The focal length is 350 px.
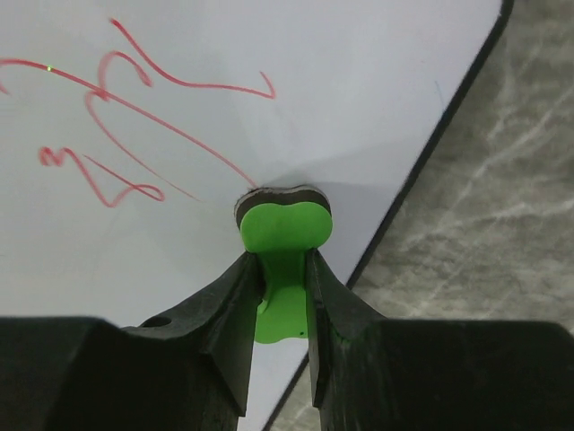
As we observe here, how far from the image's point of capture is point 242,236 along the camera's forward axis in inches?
5.14

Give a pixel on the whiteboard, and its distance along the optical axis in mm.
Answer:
(180, 233), 136 mm

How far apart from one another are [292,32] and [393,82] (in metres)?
0.042

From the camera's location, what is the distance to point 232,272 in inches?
4.45

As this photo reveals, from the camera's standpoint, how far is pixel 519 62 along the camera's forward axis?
18.2cm

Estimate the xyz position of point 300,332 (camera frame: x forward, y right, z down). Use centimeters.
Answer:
(15.7, 0.3, 5.3)

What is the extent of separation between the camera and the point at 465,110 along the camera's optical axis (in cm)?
20.0

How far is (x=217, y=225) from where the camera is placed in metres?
0.141

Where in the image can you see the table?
(493, 233)

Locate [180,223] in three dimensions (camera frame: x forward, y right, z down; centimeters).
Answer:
(13.3, -4.3, 0.4)

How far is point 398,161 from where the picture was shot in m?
0.144

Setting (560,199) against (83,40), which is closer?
(83,40)

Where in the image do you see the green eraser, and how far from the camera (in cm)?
(285, 227), 13.2 cm

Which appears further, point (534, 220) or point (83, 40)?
point (534, 220)

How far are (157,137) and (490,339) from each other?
11.1cm

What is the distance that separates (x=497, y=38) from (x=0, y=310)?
257mm

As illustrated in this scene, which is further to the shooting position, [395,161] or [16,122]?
[395,161]

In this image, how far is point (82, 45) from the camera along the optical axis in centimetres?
9.8

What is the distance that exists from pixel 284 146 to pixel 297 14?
1.73 inches

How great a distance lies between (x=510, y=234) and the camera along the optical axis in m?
0.213
